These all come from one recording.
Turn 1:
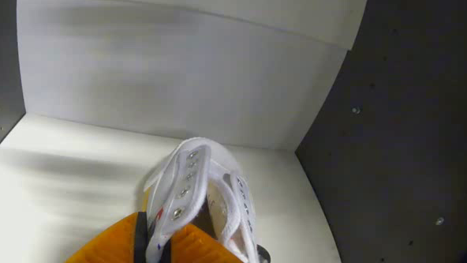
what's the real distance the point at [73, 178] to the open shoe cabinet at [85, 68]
124 mm

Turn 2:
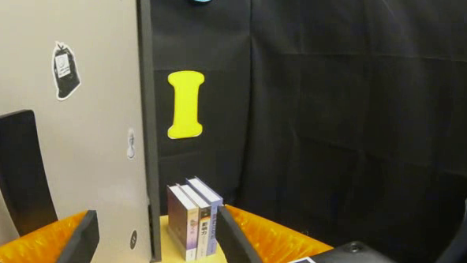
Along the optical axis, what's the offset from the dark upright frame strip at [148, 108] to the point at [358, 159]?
484 mm

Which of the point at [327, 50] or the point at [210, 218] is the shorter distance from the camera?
the point at [210, 218]

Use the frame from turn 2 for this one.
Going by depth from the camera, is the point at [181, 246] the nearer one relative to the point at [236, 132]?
yes

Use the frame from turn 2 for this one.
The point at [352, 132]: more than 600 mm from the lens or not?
yes

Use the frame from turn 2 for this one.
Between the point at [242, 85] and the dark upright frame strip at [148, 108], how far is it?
859 mm

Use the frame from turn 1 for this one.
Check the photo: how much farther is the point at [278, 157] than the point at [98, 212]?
139 mm

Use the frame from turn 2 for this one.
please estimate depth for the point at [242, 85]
1239 mm

